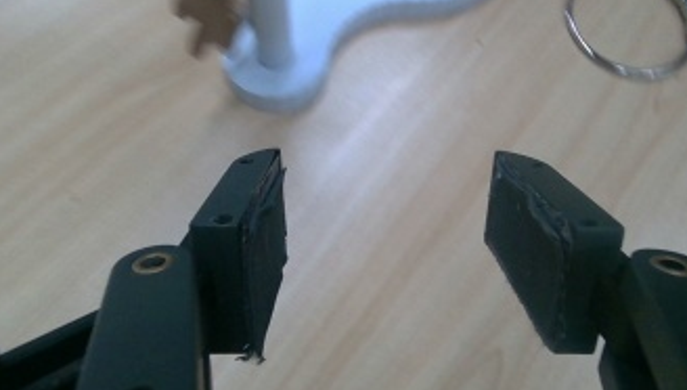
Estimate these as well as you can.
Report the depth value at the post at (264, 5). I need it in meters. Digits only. 0.212
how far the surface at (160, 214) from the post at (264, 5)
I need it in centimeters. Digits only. 11.4
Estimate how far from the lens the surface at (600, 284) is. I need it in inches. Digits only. 3.1
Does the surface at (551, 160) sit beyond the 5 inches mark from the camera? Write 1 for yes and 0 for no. 1
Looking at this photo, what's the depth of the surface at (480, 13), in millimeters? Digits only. 285
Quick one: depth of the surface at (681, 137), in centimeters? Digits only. 26.2
